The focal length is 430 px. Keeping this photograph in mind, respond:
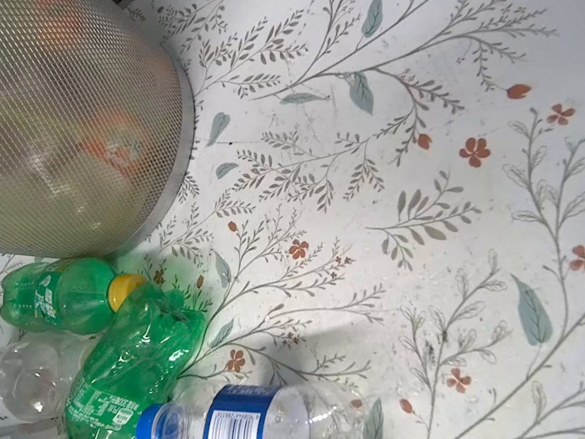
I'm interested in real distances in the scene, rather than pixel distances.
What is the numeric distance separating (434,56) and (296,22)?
121mm

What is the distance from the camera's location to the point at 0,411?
0.349 meters

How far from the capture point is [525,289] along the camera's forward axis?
0.766 feet

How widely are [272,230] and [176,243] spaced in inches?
3.84

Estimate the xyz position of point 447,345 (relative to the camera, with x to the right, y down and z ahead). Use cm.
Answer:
(8.7, 6.7, 24.6)

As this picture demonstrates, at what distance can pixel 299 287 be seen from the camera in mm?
300

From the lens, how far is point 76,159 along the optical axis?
30.5 centimetres

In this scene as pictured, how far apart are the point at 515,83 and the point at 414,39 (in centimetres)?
7.4

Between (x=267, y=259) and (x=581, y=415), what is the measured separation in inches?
7.96

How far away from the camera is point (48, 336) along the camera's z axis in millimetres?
361

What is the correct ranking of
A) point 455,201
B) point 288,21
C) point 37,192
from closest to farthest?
point 455,201
point 37,192
point 288,21

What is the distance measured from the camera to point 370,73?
30.9 cm

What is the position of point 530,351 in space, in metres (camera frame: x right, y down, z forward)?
(0.123, 0.064, 0.226)

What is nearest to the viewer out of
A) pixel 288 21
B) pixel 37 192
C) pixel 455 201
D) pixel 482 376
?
pixel 482 376

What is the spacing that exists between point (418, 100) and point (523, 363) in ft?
0.525

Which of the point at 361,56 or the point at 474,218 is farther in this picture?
the point at 361,56

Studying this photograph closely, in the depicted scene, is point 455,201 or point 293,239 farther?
point 293,239

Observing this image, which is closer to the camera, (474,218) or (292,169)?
(474,218)

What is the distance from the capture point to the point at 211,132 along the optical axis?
0.376m

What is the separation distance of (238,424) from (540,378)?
0.161m

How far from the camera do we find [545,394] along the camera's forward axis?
0.718 ft

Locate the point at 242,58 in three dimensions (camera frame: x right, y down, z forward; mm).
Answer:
(-45, -131, 375)

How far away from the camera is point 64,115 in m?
0.287
